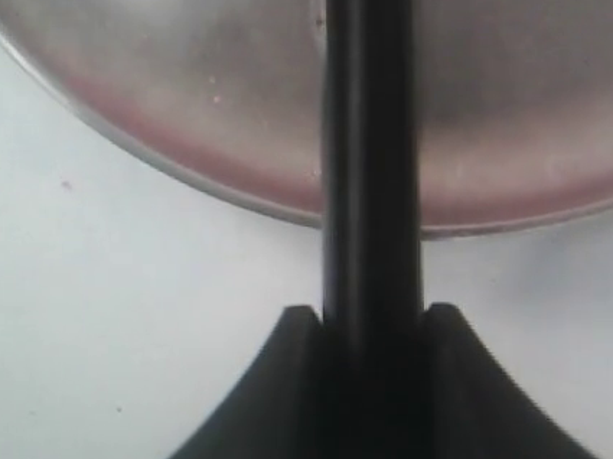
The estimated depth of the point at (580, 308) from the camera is 6.9in.
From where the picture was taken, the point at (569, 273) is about 6.9in away.
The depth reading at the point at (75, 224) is 7.7in.
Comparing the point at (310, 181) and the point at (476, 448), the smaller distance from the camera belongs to the point at (476, 448).
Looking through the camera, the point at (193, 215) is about 7.5in away.
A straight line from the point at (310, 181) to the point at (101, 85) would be 2.3in long.
